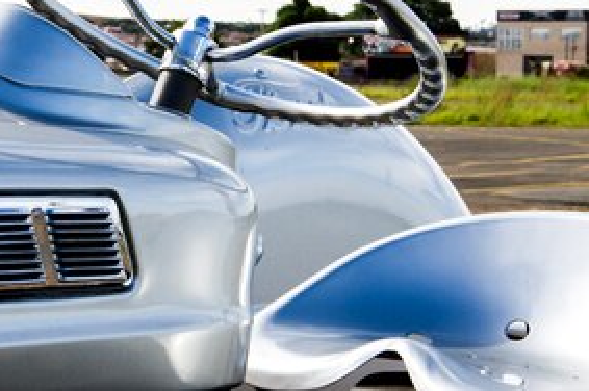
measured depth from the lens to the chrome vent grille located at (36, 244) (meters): 1.74
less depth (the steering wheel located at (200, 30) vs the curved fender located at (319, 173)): steering wheel
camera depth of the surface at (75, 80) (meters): 1.93
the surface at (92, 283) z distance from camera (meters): 1.77
